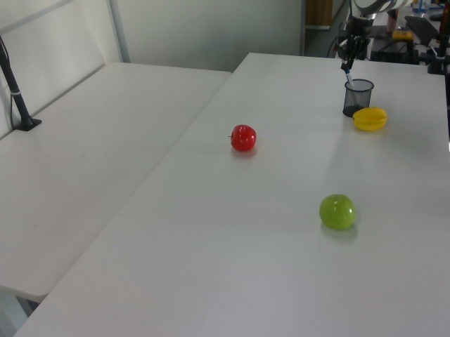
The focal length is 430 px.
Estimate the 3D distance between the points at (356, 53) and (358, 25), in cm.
11.3
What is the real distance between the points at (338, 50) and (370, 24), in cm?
11.5
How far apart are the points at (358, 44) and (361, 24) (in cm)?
8.7
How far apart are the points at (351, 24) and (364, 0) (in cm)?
17.9
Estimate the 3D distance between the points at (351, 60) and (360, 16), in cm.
16.7
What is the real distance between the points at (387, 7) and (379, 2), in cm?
4.5
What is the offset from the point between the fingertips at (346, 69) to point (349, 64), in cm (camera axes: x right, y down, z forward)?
0.9, -1.4, -0.8
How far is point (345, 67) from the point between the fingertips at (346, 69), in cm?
2.0
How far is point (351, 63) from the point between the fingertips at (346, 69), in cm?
2.5
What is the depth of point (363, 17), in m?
1.24
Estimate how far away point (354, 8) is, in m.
1.24
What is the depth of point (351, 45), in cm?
131.6
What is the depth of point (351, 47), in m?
1.32
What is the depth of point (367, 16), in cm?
123.3
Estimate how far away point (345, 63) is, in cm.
136.3
